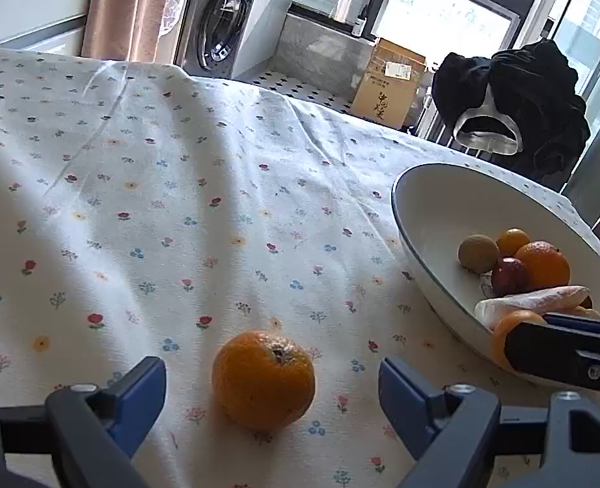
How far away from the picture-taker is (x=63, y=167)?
264 millimetres

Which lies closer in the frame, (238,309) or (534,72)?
(238,309)

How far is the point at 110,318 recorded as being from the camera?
0.184 m

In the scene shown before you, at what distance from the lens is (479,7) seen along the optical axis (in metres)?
2.380

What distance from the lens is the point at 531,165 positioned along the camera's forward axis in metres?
1.109

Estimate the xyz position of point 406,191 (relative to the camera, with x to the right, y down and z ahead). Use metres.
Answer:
(0.069, -0.034, 0.307)

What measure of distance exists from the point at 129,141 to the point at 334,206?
5.73 inches

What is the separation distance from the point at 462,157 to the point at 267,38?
2.203m

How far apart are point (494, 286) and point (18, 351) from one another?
0.896 ft

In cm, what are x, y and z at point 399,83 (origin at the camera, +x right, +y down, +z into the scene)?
(51.1, -80.9, 232.9)

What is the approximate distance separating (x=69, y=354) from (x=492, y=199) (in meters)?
0.319

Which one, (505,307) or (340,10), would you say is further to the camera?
(340,10)

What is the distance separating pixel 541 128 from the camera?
3.500ft

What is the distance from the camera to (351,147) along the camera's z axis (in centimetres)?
41.6

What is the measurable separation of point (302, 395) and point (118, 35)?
1.109 meters

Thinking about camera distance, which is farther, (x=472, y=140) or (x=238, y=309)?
(x=472, y=140)

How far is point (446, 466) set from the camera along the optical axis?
69 millimetres

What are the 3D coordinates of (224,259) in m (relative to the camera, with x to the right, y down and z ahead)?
(-0.039, 0.008, 0.247)

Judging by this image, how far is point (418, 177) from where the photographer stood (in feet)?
1.061

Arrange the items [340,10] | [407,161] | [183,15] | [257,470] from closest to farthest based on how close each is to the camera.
[257,470] → [407,161] → [183,15] → [340,10]

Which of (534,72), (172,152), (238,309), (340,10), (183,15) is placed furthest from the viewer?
(340,10)

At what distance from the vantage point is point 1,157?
23.1cm

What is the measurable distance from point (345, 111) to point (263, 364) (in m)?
2.487
